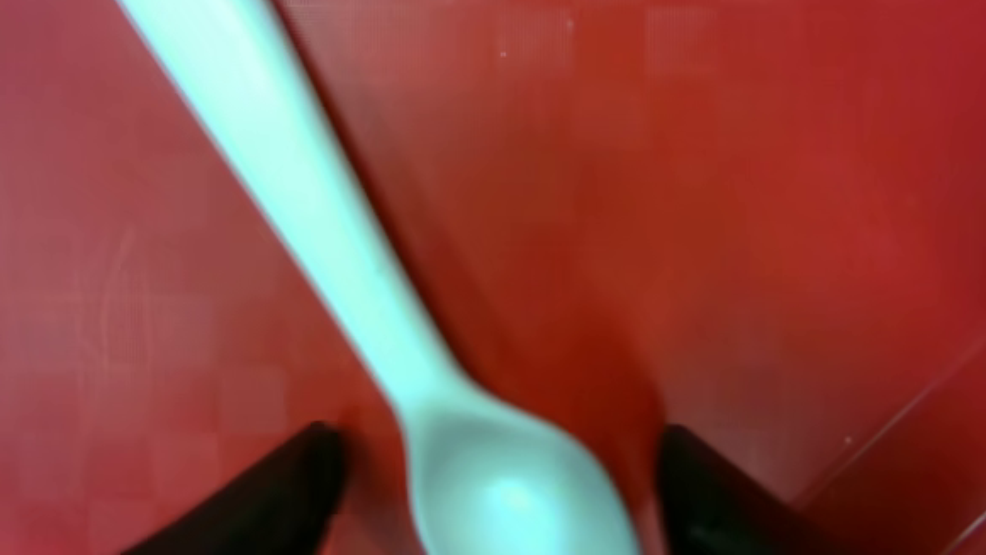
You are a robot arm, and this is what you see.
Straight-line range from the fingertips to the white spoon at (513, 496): 0.008 m.
